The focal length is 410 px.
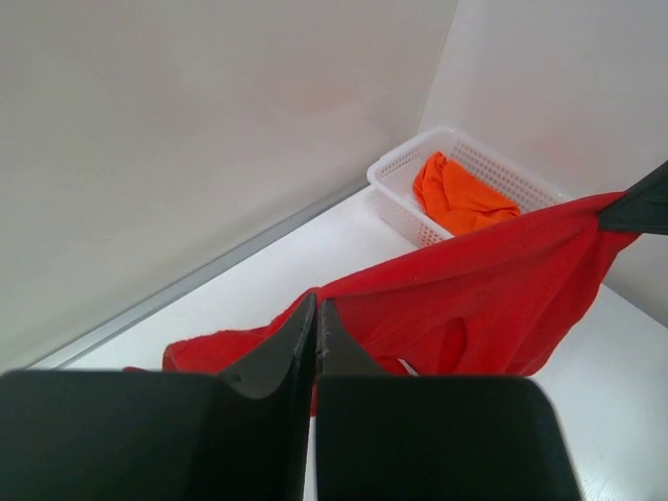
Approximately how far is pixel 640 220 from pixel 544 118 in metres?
0.49

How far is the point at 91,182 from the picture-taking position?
0.44 meters

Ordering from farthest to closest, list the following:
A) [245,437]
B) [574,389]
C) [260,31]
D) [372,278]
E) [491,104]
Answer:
[491,104]
[574,389]
[260,31]
[372,278]
[245,437]

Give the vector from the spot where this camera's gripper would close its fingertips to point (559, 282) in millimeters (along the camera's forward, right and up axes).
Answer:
(149, 172, -4)

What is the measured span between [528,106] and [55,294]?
799 millimetres

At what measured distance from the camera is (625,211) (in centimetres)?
30.6

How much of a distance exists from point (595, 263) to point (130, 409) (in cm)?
35.8

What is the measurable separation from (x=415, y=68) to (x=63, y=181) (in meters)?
0.61

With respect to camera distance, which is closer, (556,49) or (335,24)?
(335,24)

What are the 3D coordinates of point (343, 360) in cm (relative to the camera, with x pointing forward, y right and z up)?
(8.6, 0.2, -2.2)

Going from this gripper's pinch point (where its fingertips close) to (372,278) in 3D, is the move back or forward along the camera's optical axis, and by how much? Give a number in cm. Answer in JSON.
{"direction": "forward", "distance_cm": 3.5}

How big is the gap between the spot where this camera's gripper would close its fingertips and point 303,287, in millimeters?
533

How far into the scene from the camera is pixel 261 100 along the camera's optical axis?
1.766ft

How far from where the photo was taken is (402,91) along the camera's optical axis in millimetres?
773

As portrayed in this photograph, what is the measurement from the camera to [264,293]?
663 mm

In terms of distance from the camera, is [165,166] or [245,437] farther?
[165,166]

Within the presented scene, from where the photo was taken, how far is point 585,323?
0.70 m

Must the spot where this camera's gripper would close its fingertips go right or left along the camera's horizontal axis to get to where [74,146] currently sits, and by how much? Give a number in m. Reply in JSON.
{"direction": "left", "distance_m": 0.251}

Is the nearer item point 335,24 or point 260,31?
point 260,31

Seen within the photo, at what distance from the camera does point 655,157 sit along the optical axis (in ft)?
2.07

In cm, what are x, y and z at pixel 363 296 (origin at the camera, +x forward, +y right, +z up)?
(18.4, 1.3, -1.9)

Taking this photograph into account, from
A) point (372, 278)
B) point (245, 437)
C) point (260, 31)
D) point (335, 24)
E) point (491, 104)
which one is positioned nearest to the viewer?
point (245, 437)

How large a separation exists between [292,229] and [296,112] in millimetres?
226

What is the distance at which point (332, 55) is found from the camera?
22.71 inches

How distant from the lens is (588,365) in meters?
0.65

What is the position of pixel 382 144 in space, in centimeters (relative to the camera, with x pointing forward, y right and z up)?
(85.4, 10.1, 22.9)

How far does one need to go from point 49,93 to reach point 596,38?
0.72 metres
